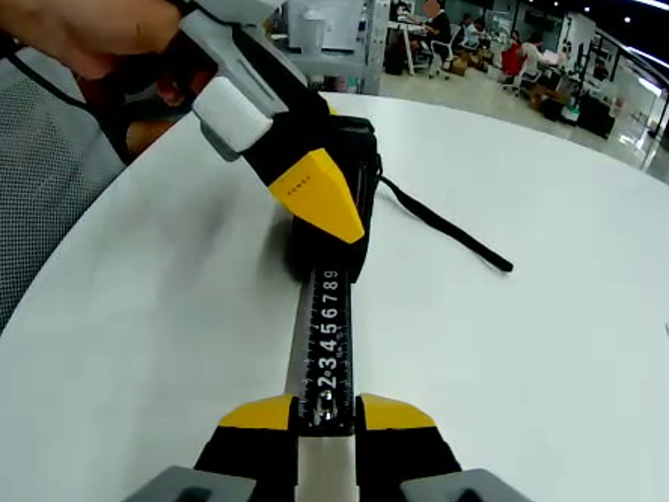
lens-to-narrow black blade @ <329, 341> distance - 13.9 centimetres.
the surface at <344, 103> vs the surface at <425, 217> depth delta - 19.8 centimetres.
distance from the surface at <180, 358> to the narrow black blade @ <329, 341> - 8.6 centimetres.
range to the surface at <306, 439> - 13.1 centimetres.
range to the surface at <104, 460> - 10.2 centimetres.
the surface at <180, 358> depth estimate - 15.4 centimetres.
